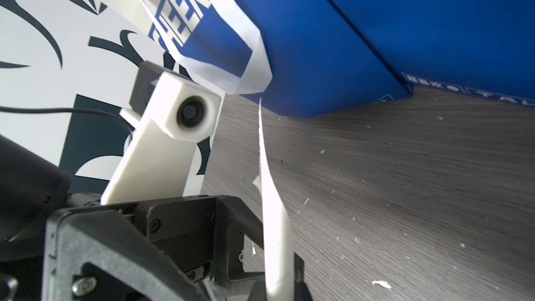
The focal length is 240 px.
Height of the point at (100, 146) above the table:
230 millimeters
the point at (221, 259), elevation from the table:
113 millimeters
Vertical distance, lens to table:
183 millimeters
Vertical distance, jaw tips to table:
119 millimeters
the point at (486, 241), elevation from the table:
0 millimeters
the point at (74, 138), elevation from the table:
276 millimeters
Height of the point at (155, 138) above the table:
170 millimeters
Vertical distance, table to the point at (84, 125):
264 millimeters
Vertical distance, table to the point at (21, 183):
229 millimeters
